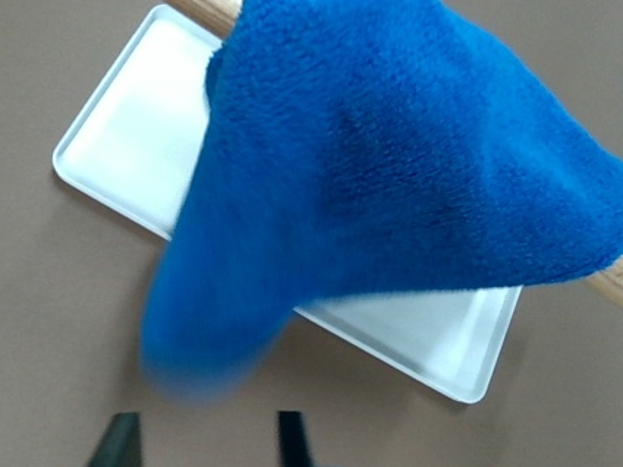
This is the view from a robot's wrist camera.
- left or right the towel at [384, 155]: Right
